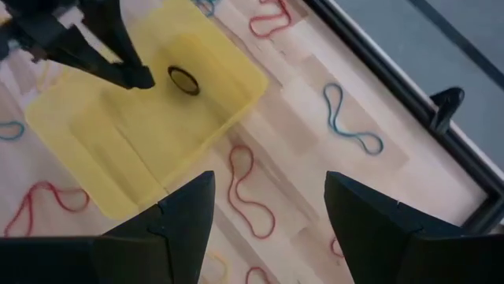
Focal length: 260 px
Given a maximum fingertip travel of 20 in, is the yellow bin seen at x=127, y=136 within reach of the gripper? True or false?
true
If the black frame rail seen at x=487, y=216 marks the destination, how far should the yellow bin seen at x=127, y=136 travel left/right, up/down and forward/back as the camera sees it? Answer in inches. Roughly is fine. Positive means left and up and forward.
(-20, -4, -1)
